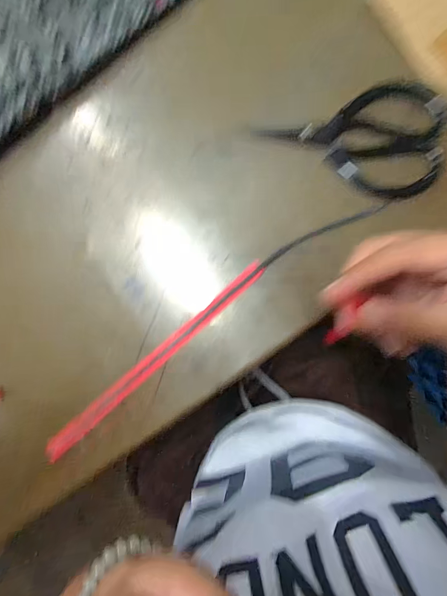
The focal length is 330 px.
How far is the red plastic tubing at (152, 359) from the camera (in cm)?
31.6
